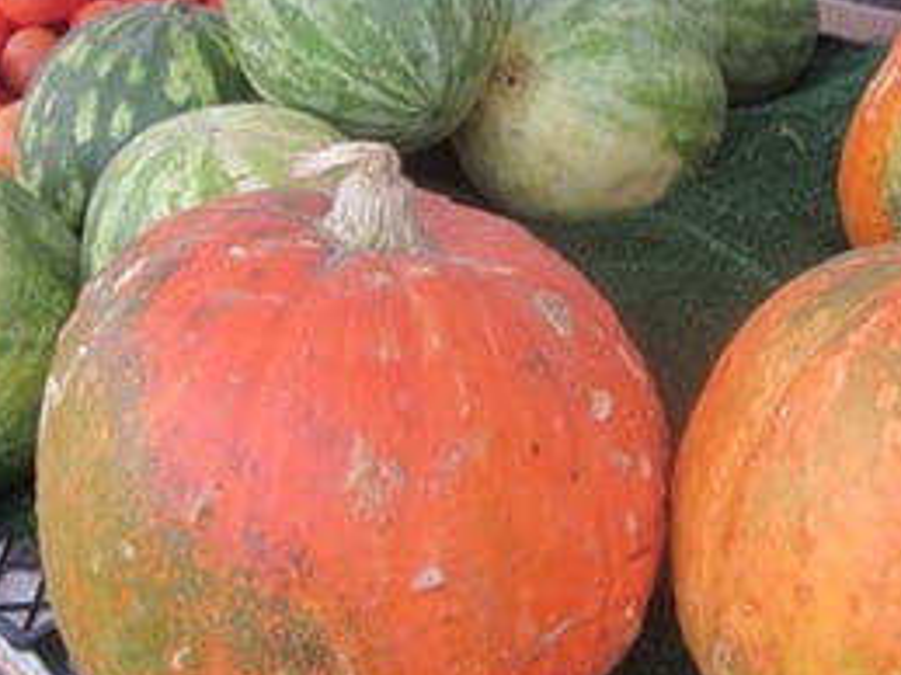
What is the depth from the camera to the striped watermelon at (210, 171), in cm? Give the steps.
Edges: (79, 263), (343, 135)
Physical size parallel to the image plane ~ 29.1 cm
Size in the image = sqrt((343 - 79)**2 + (263 - 135)**2) = 293 px
Focal length ~ 1390 px
Depth = focal length * physical size / size in the image = 1390 * 29.1 / 293 = 138.1 cm
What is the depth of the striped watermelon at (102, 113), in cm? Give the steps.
Edges: (15, 175), (223, 18)
Physical size parallel to the image plane ~ 30.5 cm
Size in the image = sqrt((223 - 15)**2 + (175 - 18)**2) = 261 px
Depth = focal length * physical size / size in the image = 1390 * 30.5 / 261 = 162.4 cm
